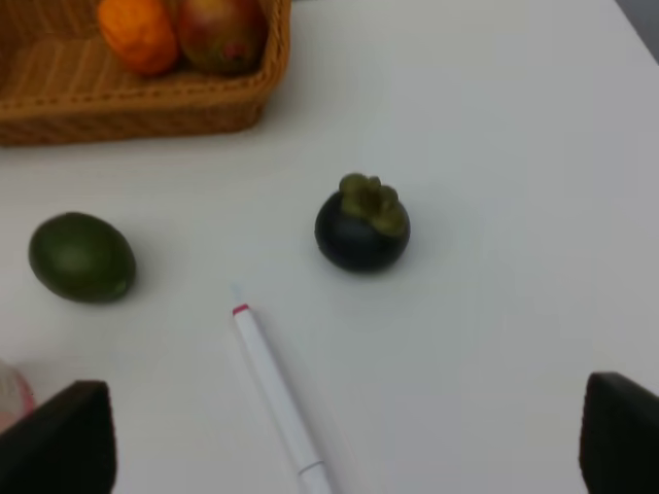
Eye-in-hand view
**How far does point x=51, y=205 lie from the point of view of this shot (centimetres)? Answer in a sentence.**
Point x=51, y=205 has a depth from the camera of 47.7 cm.

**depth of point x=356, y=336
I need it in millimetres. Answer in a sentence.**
Seen from the camera, point x=356, y=336 lies at a depth of 393 mm.

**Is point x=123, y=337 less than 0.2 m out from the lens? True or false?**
False

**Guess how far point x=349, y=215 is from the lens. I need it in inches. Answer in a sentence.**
From where the picture was taken, point x=349, y=215 is about 15.0 in away.

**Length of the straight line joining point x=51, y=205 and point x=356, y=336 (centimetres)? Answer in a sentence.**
The segment joining point x=51, y=205 and point x=356, y=336 has a length of 25.9 cm.

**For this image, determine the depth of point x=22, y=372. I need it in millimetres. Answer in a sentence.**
The estimated depth of point x=22, y=372 from the camera is 400 mm.

